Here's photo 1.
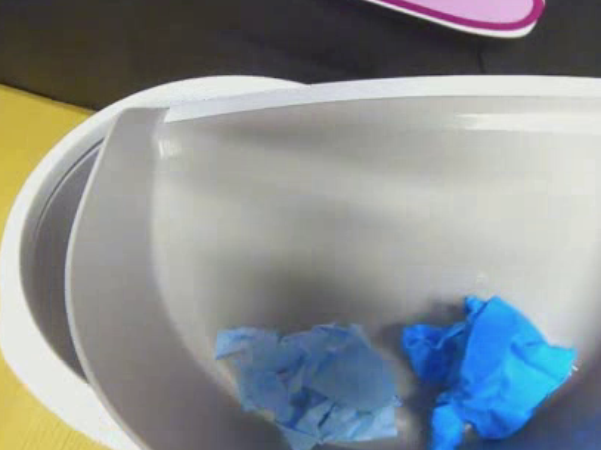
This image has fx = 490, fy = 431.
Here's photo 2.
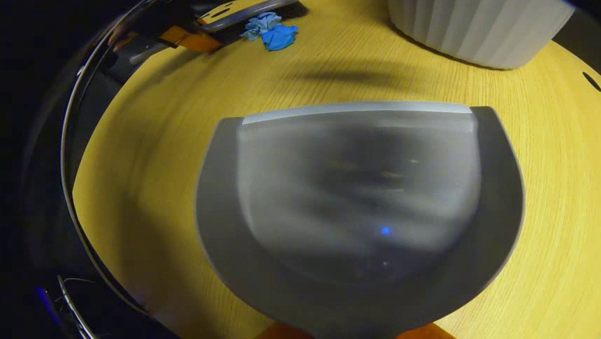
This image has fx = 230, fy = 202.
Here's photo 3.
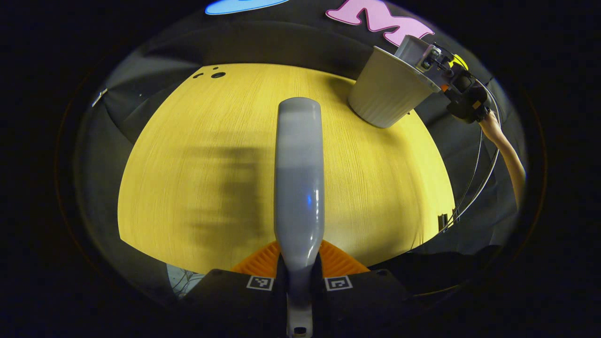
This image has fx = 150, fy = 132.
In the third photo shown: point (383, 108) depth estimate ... 12.4 inches
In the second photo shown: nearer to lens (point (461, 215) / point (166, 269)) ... point (461, 215)
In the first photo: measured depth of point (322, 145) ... 6.3 inches
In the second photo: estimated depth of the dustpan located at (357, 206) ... 5.2 inches
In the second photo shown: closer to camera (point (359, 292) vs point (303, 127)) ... point (359, 292)
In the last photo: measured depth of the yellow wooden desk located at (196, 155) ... 9.6 inches
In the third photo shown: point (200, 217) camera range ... 7.8 inches
